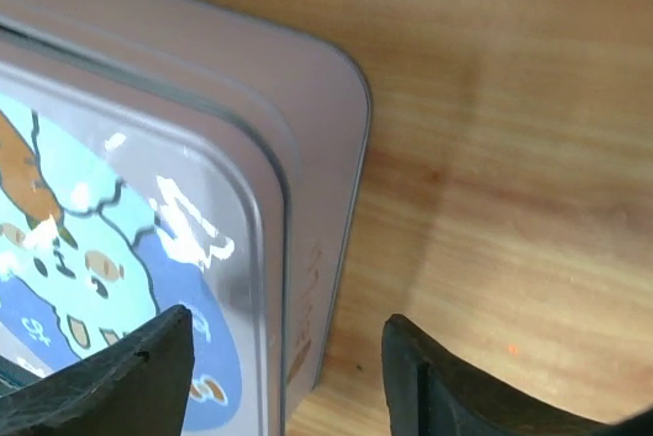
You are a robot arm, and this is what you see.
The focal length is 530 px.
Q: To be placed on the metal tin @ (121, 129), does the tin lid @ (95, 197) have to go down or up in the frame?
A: Up
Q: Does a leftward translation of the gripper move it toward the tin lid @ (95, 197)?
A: Yes
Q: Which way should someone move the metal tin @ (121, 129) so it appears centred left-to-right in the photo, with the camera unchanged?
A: Right
